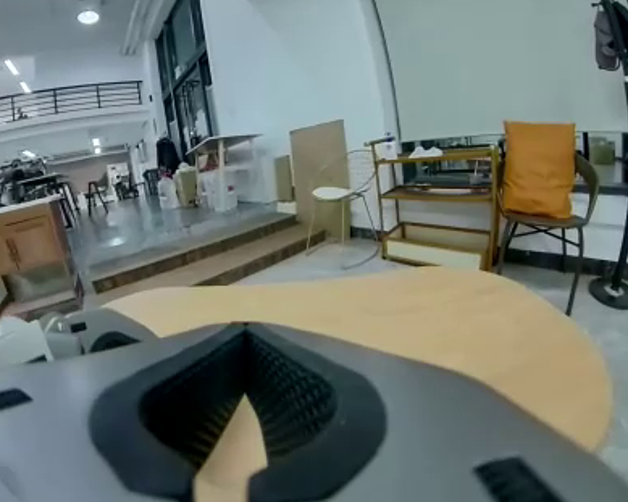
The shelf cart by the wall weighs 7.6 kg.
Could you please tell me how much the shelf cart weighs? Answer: 7.6 kg
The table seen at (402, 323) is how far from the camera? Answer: Roughly 0.45 m.
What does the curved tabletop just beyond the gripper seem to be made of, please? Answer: It seems to be made of light-coloured wood.
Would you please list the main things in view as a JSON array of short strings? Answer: ["table", "chairs", "orange cushion", "shelf cart", "steps", "stand with a dark base", "railing", "ceiling lights"]
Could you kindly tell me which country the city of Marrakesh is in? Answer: Marrakesh is in Morocco.
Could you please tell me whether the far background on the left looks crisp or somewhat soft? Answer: Somewhat soft
